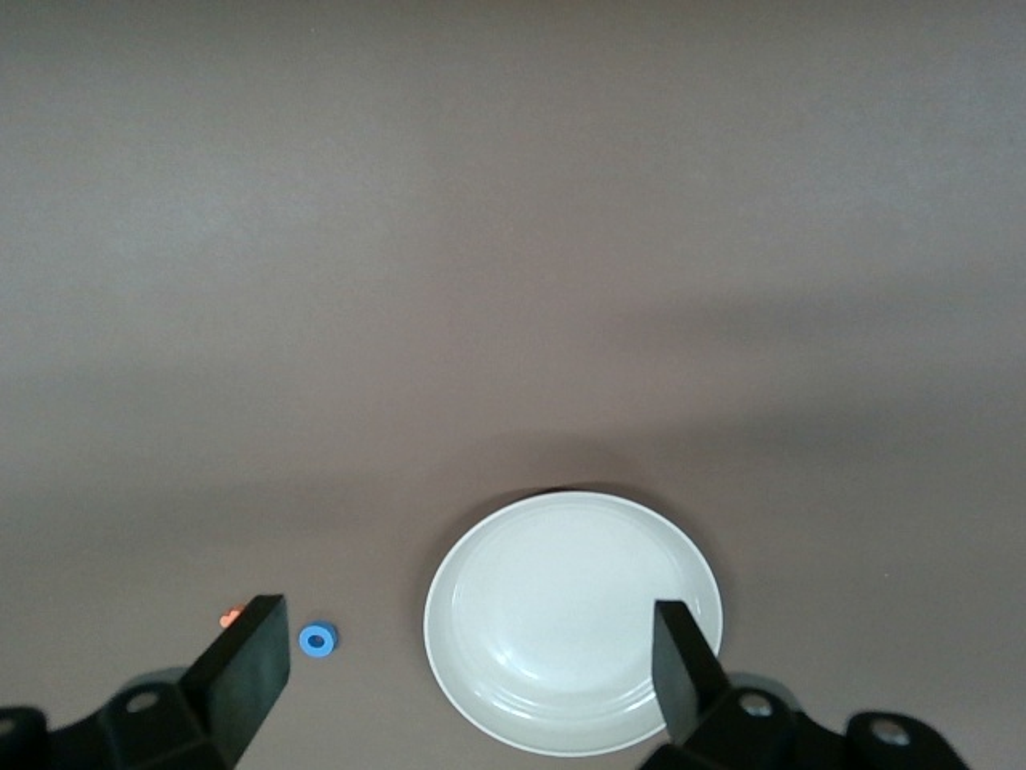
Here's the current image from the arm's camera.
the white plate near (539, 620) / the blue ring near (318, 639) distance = 6 inches
